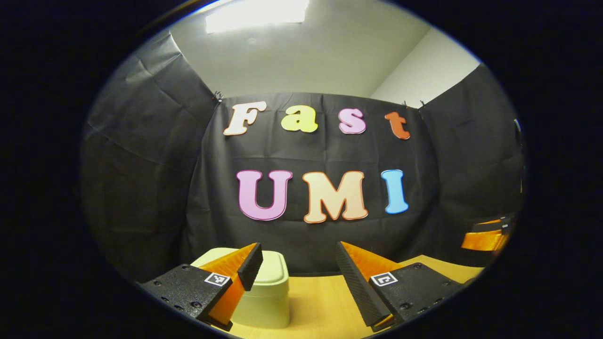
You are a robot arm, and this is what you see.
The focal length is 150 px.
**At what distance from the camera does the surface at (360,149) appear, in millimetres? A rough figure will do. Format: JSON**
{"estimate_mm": 761}

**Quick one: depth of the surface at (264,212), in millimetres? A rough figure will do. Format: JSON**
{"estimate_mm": 666}

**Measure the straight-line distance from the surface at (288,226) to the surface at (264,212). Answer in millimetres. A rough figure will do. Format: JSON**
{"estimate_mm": 136}

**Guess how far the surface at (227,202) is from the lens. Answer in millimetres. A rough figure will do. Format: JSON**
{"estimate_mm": 682}

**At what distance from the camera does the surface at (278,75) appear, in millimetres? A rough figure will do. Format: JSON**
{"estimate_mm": 1629}

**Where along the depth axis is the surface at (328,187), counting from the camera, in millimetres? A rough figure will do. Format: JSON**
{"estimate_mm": 697}

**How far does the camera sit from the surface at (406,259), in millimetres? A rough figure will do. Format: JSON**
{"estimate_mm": 554}

